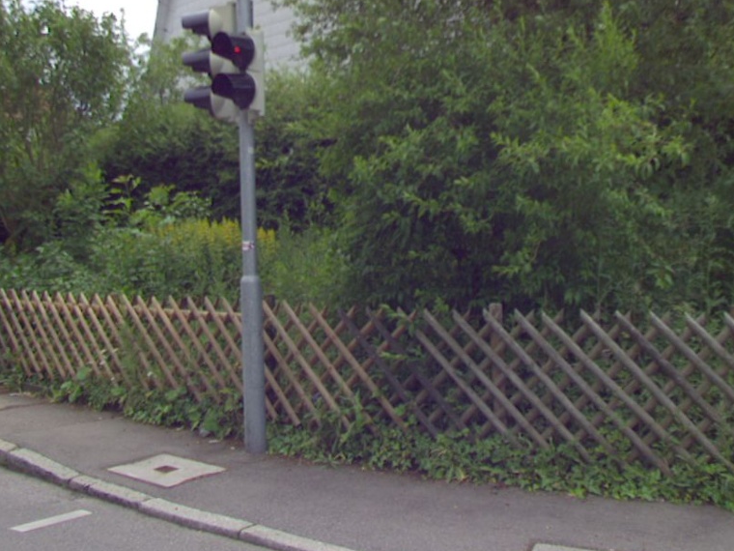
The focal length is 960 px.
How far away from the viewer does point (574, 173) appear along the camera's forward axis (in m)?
6.26

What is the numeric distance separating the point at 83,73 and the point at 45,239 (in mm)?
2148

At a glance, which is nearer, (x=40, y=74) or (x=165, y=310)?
(x=165, y=310)

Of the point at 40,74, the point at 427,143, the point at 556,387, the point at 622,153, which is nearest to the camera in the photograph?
the point at 622,153

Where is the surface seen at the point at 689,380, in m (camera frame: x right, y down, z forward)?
(1.86, 0.59, 5.79)

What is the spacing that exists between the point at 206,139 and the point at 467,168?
7.63 meters

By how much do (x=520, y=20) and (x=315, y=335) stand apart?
2866 mm

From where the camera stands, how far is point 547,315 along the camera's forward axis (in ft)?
22.1

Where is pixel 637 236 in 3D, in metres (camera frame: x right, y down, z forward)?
(1.86, -0.27, 6.85)

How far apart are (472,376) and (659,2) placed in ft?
9.63

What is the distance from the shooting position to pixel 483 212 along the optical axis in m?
6.44

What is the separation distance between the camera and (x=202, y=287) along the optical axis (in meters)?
9.34

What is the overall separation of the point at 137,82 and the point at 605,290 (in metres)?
10.00

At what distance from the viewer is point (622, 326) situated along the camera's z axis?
5.94m

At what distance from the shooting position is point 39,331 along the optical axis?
9.63 m

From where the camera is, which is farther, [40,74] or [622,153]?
[40,74]

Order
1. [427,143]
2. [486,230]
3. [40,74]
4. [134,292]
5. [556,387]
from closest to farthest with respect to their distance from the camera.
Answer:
[556,387] < [427,143] < [486,230] < [134,292] < [40,74]

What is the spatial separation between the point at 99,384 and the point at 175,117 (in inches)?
258

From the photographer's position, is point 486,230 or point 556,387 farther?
point 486,230

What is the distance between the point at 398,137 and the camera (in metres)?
6.91

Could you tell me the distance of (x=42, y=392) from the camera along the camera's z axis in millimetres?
9441

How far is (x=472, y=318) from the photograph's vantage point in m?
6.33

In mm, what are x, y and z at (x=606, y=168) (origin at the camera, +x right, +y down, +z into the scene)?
(1571, -691, 6492)
